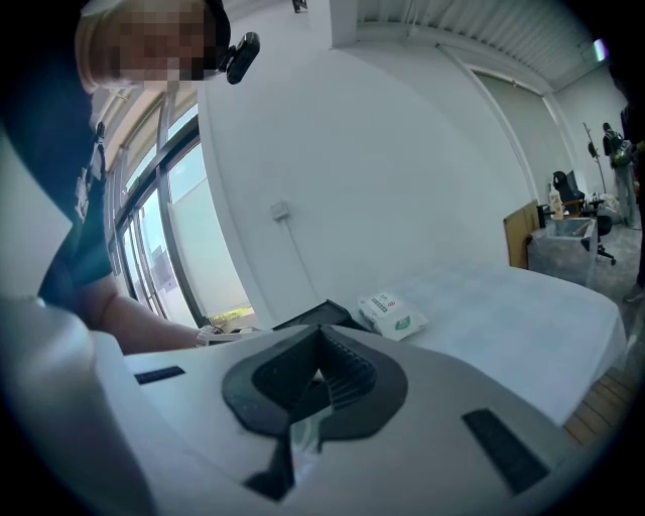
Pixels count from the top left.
[request] How far from the camera would you say the surface at (198, 227) is? Give it in millimeters.
[reply] 1159mm
[request] Tell me: the surface at (452, 328) or the surface at (278, 276), which is nearer the camera?
[reply] the surface at (452, 328)
[request] Give me the range from the camera to the surface at (382, 278). Give it in millimeters.
[reply] 750mm
[request] Estimate the camera's range to the surface at (382, 209). Give it in millimeters.
[reply] 717mm
[request] What distance separates the surface at (254, 279) from the camera? Give it in millimeters.
[reply] 805mm
